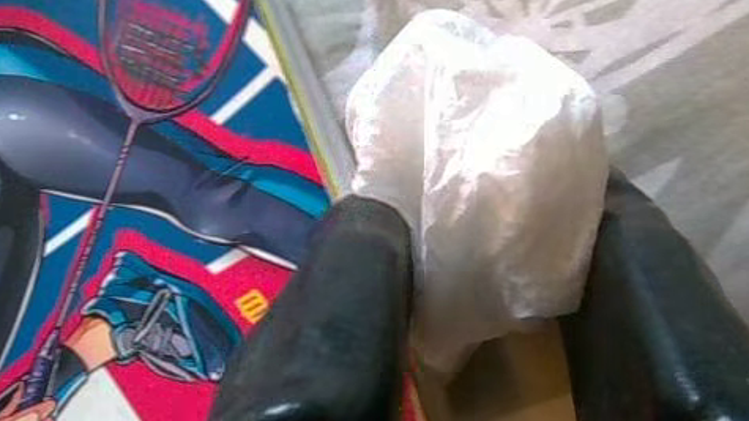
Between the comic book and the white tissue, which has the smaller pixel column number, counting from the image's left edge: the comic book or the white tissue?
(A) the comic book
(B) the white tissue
(A) the comic book
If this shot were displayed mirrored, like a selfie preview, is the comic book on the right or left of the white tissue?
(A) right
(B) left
(A) right
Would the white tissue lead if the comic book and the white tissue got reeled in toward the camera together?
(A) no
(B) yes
(B) yes
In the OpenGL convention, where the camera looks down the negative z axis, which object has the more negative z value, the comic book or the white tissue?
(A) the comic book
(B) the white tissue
(A) the comic book
